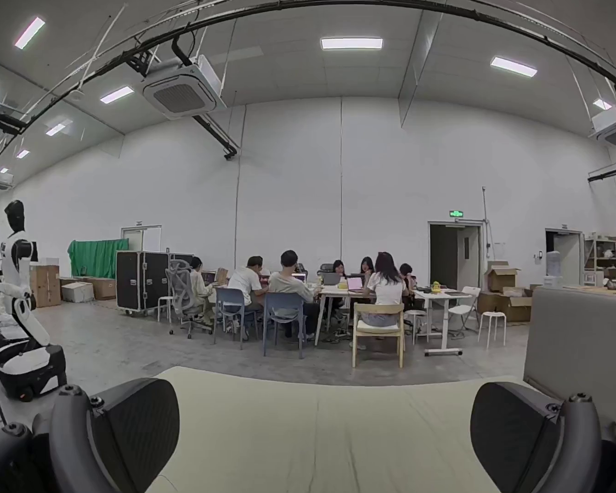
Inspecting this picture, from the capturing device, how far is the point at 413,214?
5.850 metres

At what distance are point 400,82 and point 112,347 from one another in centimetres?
775.8

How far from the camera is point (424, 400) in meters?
0.979

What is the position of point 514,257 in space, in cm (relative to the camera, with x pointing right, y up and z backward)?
(534.9, -25.0, -539.7)

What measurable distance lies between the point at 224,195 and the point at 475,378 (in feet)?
21.260

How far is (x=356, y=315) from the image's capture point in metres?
2.872

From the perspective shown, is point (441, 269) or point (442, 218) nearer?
point (442, 218)

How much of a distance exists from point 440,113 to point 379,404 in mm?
7293

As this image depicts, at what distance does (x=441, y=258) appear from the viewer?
652.1cm

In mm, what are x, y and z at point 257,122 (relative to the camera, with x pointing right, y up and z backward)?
(-1423, 3361, -6572)

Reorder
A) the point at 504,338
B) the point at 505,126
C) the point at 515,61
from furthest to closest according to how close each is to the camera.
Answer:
the point at 505,126 → the point at 515,61 → the point at 504,338

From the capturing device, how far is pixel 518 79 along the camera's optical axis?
4106 mm

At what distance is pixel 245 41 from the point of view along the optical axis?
423.5 cm

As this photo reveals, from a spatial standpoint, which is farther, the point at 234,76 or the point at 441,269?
the point at 441,269

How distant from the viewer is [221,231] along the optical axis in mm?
6480

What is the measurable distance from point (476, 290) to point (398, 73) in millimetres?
5131

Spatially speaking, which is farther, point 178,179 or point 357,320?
point 178,179

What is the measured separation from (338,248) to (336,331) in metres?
2.340

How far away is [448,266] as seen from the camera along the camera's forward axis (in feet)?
21.347

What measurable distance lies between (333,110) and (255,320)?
5.552 meters

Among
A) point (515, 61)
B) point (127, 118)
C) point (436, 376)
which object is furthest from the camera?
point (127, 118)

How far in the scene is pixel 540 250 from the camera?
5278 millimetres

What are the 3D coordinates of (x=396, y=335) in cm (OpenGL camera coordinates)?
(95.7, -96.6, -262.6)
